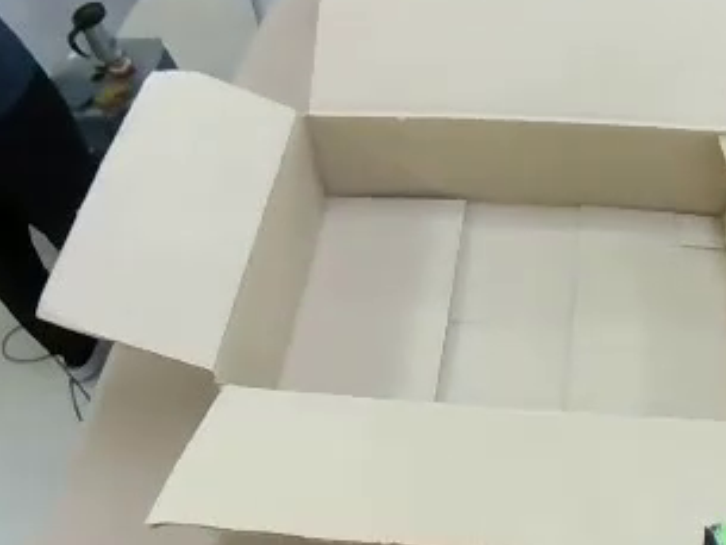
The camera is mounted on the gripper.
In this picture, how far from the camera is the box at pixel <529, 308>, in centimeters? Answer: 65.8 cm
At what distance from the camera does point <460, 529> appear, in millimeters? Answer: 400 mm
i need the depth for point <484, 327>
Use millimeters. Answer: 653 mm
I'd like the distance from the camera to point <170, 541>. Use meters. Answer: 0.578 m
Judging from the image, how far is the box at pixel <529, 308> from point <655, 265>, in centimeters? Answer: 11.2 cm
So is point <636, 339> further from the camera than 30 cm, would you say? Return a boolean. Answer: true
